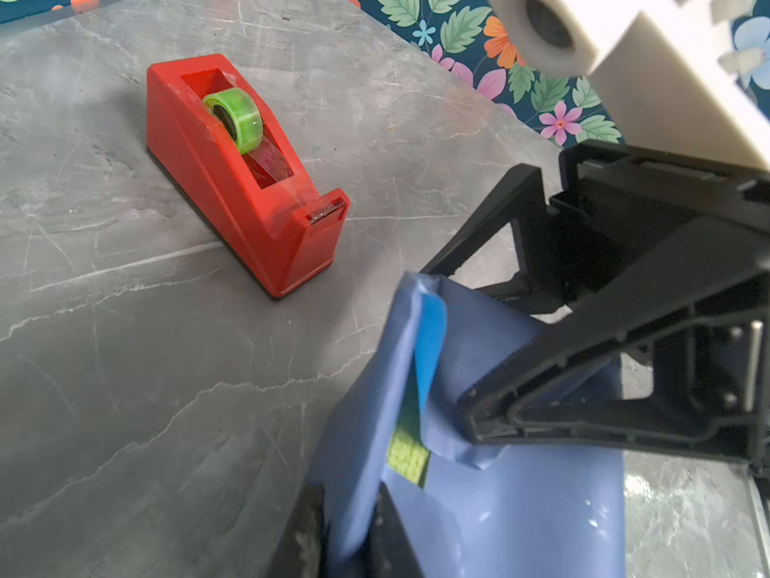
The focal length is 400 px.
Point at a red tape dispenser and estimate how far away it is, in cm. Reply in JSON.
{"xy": [231, 175], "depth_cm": 24.6}
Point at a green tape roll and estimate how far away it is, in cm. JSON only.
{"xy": [234, 119], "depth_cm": 24.5}
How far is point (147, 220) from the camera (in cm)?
27.1
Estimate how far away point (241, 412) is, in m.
0.228
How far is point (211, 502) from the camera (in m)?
0.201
